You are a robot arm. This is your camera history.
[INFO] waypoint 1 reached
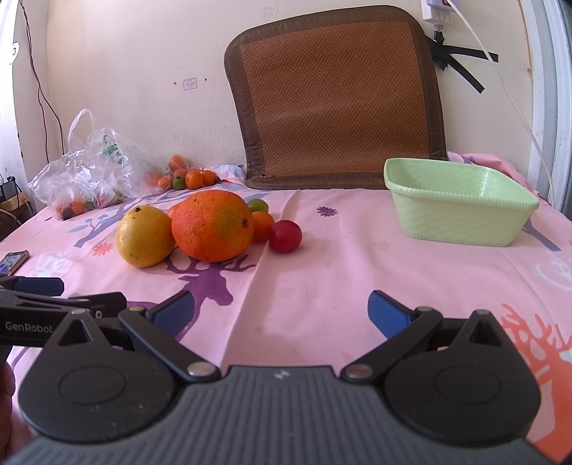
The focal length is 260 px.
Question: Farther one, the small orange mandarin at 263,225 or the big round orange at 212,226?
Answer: small orange mandarin

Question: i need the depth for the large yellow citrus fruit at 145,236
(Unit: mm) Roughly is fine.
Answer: 225

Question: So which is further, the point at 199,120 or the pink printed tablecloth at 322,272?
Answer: point at 199,120

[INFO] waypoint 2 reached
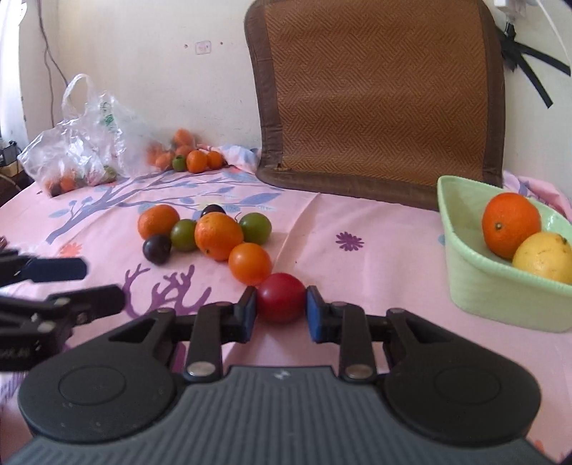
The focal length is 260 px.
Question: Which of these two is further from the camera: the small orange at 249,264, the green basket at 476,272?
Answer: small orange

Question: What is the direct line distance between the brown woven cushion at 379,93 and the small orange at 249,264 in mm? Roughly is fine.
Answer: 304

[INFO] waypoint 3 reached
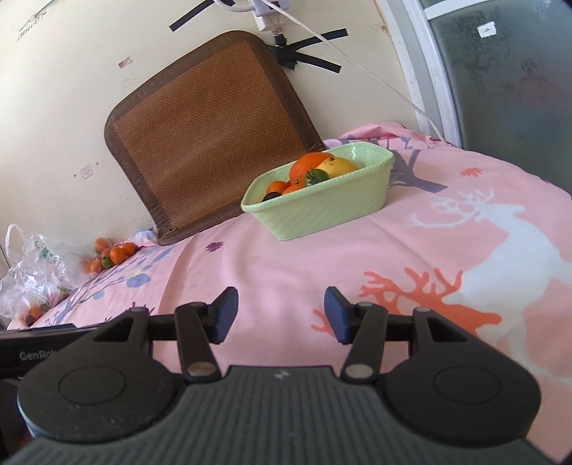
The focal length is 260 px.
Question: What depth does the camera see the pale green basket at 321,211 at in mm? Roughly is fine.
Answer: 268

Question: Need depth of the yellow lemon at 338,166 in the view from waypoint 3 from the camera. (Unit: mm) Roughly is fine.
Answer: 276

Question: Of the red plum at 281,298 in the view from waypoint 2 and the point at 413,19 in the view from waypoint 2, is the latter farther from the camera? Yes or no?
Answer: Yes.

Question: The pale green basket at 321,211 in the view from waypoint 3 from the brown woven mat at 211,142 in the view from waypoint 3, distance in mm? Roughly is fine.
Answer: 323

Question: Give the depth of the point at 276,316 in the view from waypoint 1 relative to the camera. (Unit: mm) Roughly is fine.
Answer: 174

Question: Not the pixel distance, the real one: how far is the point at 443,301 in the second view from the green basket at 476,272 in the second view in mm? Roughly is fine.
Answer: 47

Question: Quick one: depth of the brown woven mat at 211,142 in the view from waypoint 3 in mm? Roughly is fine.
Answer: 493

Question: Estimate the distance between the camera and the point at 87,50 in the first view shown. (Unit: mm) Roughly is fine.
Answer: 475

